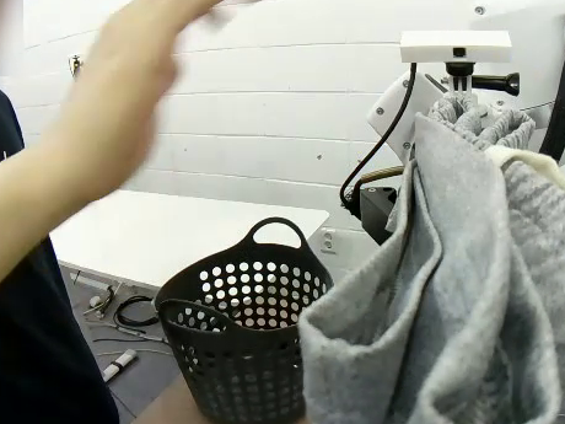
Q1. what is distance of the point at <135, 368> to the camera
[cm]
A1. It's about 198.3 cm away.

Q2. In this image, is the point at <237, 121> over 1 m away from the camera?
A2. Yes.

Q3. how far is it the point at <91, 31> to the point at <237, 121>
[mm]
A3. About 1002 mm.

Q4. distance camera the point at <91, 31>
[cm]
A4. Looks like 205.7 cm.

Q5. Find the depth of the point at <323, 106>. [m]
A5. I'd estimate 1.715 m.

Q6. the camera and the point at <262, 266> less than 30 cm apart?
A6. No.

